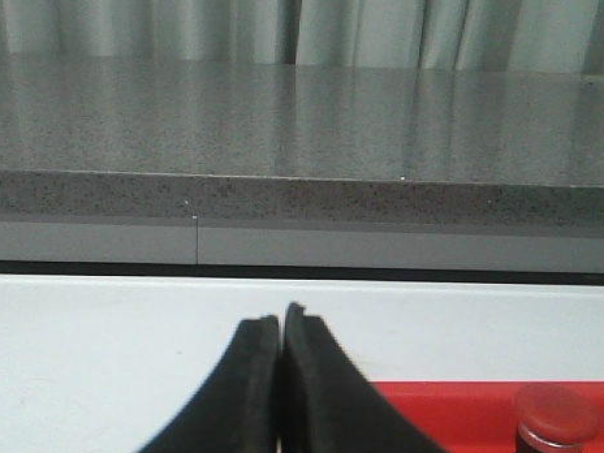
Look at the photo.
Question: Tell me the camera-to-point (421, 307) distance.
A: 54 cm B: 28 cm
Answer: A

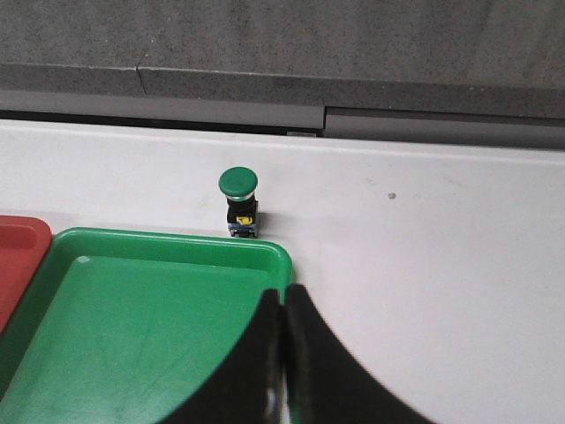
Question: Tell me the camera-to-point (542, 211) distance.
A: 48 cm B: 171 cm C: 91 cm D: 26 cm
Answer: A

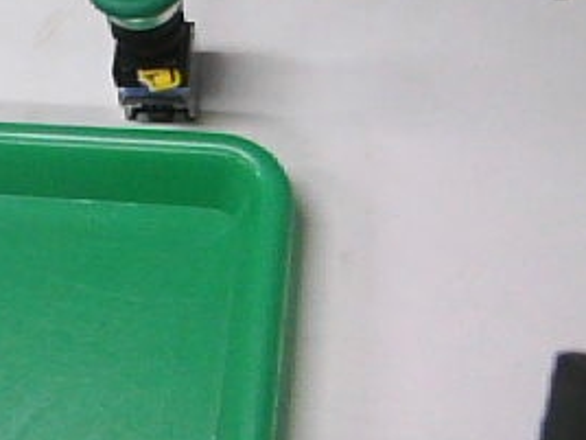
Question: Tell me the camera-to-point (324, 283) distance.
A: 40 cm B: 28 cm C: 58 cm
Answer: A

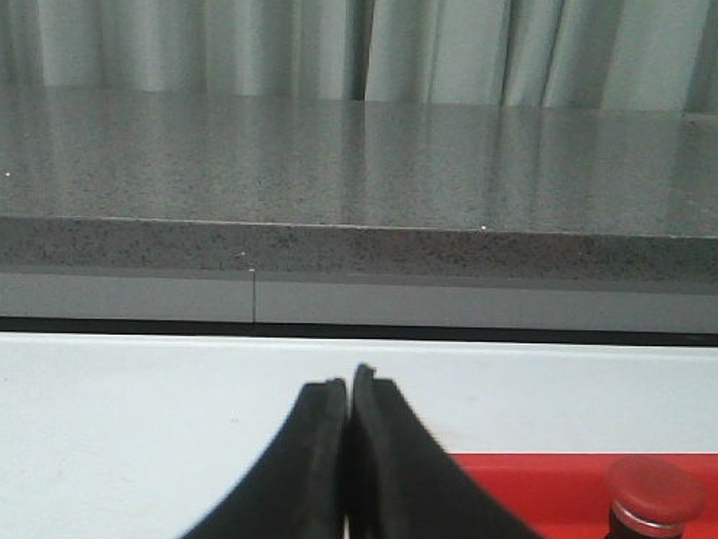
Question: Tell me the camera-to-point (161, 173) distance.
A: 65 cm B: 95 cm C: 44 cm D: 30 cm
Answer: A

